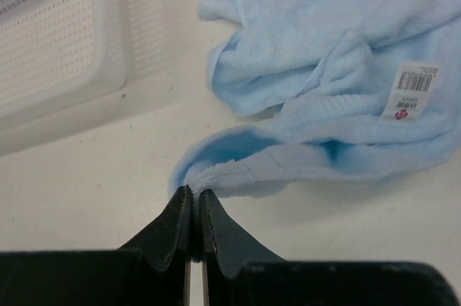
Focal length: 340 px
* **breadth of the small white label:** 3.1 centimeters.
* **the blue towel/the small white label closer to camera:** The small white label.
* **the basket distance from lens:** 54.5 centimeters.
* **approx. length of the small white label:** 4.9 centimeters.
